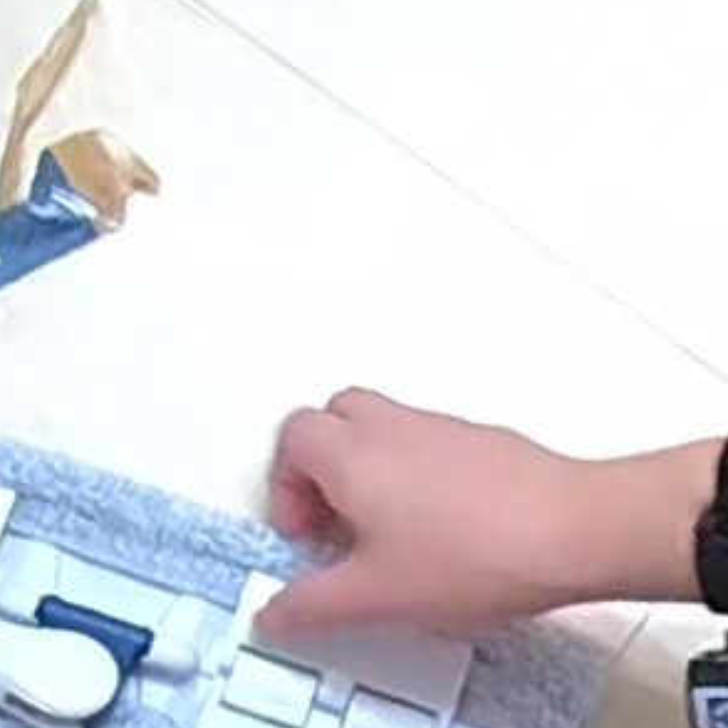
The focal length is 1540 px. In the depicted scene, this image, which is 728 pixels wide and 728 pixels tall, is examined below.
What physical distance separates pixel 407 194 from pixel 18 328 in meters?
0.164

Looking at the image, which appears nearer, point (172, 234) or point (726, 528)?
point (726, 528)

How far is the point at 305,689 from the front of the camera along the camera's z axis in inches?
21.45

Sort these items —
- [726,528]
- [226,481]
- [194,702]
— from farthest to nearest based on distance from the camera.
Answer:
[226,481], [194,702], [726,528]

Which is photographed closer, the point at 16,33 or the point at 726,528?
the point at 726,528

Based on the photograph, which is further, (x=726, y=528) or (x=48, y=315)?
(x=48, y=315)

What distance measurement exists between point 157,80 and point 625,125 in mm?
248

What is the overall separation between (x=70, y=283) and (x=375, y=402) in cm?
14.0

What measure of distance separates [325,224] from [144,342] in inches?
3.45

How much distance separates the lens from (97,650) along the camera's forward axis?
0.524 meters

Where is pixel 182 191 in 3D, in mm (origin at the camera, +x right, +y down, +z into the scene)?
(-73, -69, 622)

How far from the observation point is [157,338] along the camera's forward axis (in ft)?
1.997

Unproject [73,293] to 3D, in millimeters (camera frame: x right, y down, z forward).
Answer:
(-114, -28, 604)

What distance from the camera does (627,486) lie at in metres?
0.451

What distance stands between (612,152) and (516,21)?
3.07 inches

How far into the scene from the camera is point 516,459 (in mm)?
492

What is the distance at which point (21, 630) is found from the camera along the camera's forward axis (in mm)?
524

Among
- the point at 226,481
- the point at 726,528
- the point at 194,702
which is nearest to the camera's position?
the point at 726,528

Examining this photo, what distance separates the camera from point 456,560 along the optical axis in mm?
470

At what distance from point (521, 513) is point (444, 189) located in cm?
20.6

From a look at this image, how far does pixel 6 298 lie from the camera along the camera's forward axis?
1.967 ft

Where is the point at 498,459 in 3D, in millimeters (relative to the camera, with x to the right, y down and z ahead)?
(43, 30, 493)

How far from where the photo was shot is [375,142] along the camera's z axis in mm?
634
